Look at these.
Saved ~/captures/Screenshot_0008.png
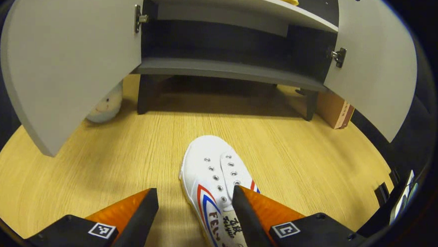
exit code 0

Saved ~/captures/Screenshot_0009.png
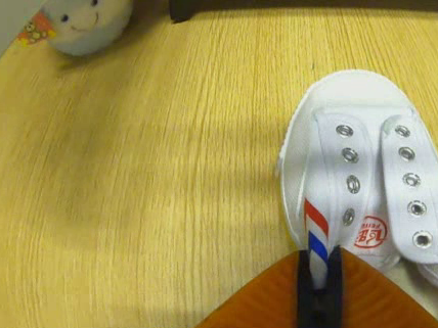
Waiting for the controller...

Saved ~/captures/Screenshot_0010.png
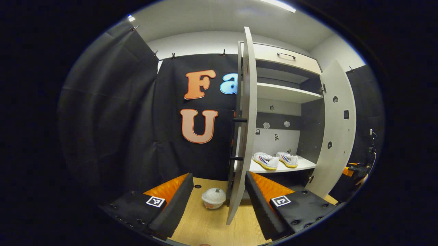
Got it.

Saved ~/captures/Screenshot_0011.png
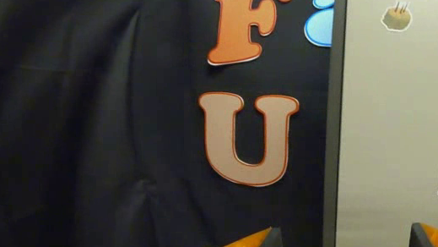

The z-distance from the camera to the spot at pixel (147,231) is 906 mm.
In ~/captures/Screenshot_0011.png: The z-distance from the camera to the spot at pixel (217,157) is 905 mm.
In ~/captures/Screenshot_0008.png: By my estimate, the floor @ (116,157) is 227 mm from the camera.
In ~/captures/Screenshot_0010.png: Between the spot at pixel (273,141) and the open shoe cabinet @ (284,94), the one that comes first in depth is the open shoe cabinet @ (284,94).
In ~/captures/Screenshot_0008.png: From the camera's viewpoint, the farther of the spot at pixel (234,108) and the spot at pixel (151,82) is the spot at pixel (234,108).
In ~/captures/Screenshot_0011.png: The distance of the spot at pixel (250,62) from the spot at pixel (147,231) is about 755 mm.
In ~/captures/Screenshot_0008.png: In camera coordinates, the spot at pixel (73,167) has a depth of 178 mm.
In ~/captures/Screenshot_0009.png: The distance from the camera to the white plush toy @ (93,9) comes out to 245 mm.
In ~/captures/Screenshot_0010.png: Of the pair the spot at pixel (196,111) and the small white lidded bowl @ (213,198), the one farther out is the spot at pixel (196,111).
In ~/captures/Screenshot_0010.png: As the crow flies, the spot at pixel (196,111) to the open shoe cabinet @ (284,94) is 680 mm.
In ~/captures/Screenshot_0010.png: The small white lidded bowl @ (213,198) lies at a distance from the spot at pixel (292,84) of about 1021 mm.
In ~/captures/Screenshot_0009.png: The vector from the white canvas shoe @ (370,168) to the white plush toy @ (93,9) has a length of 261 mm.
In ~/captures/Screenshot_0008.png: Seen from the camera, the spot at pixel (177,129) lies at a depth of 317 mm.
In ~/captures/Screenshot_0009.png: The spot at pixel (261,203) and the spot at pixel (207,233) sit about 40 mm from each other.
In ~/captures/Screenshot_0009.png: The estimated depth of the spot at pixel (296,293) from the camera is 113 mm.
